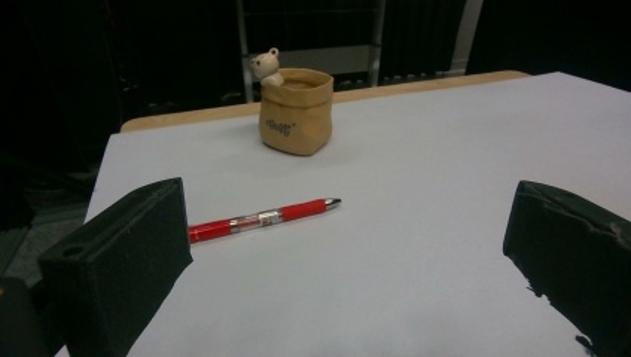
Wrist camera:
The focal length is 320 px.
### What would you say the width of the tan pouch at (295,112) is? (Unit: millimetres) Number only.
77

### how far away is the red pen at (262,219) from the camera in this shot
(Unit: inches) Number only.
10.5

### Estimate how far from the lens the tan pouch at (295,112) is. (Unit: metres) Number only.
0.334

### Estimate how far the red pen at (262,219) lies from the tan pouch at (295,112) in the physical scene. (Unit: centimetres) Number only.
12.5

